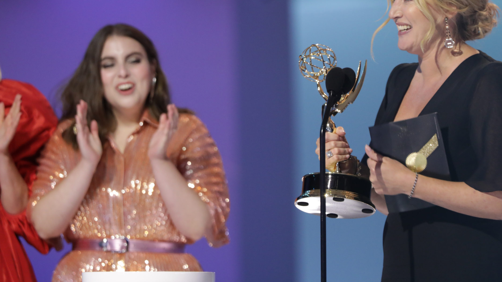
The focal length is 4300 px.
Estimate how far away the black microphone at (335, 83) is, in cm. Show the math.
Opposite edges: (340, 67), (334, 95)
True size parallel to the image plane: about 6.5 cm
Apparent size = sqrt((340 - 334)^2 + (95 - 67)^2) = 29 px
Distance = focal length * true size / apparent size = 4300 * 6.5 / 29 = 963.8 cm
